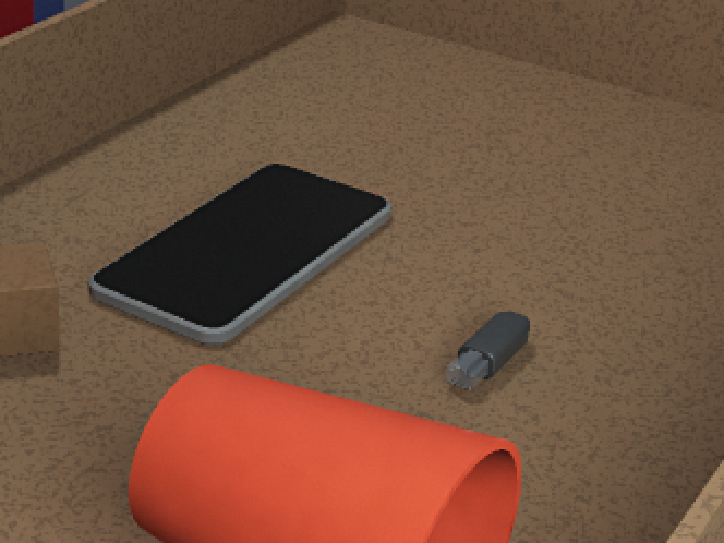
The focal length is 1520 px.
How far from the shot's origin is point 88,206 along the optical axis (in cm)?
72.7

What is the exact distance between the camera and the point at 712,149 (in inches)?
32.83

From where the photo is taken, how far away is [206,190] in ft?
2.460

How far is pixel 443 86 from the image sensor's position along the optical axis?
2.903ft

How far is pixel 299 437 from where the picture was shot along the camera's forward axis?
0.451 metres

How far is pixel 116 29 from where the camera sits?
30.79 inches

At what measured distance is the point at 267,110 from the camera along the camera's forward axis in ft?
2.752
